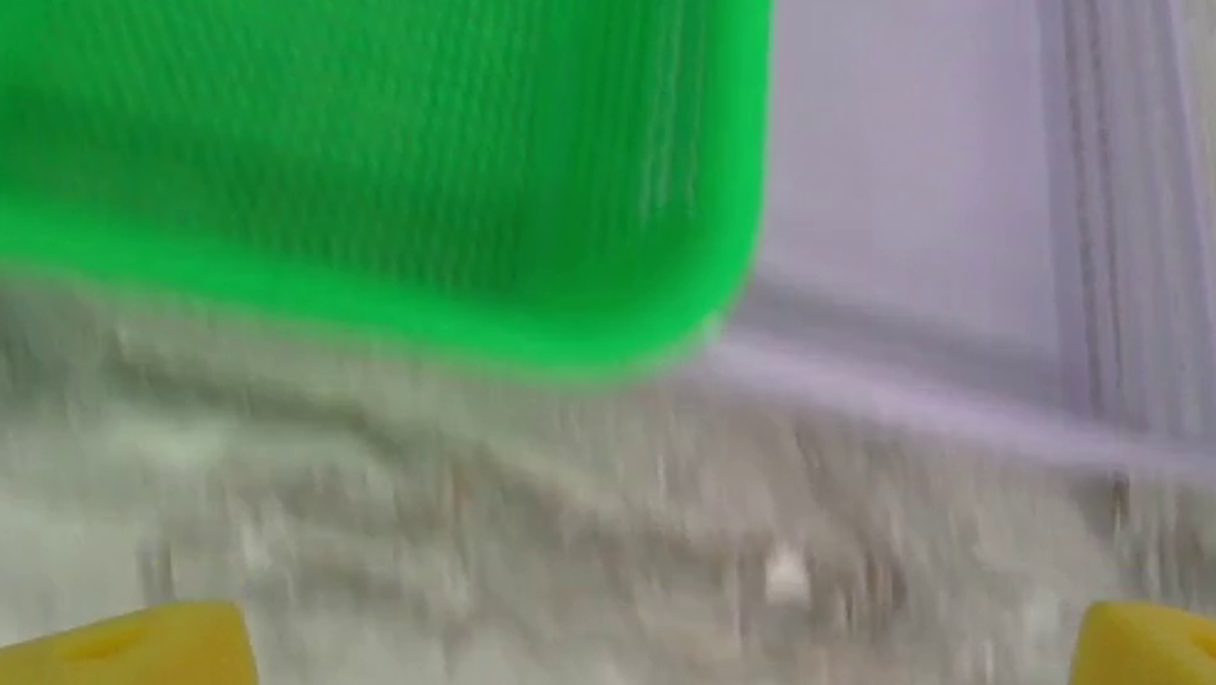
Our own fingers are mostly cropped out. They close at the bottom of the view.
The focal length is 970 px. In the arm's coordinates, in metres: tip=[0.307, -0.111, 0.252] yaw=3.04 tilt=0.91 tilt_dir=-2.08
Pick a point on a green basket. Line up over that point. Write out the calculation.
Green basket: pixel (302, 6)
Going straight down, the gripper lands at: (309, 660)
Gap right in the picture: about -0.031 m
Gap up in the picture: about 0.224 m
Picture right, in the arm's axes = (cos(yaw), sin(yaw)) = (cos(3.04), sin(3.04)) = (-0.995, 0.101)
Picture up, in the arm's axes = (-sin(yaw), cos(yaw)) = (-0.101, -0.995)
Move = gap right * picture right + gap up * picture up = -0.031 * (-0.995, 0.101) + 0.224 * (-0.101, -0.995) = (0.008, -0.226) m
Goal = tip + move = (0.307, -0.111) + (0.008, -0.226) = (0.315, -0.337) m
Distance to move = sqrt(0.008^2 + (-0.226)^2) = 0.226 m
Lined up before the move (within 0.02 m)? 0.226 >= 0.02, so no
